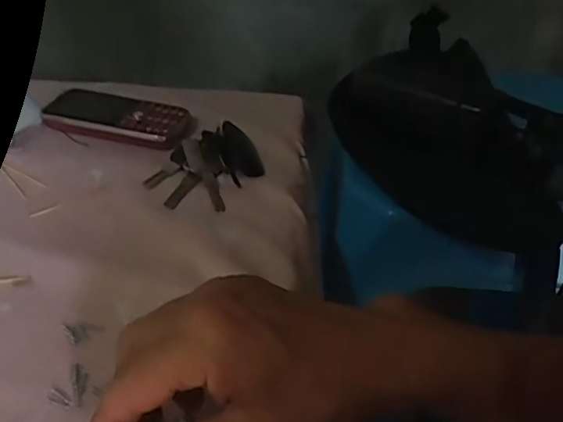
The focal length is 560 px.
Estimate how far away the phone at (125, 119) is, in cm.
48.5
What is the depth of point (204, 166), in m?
0.43
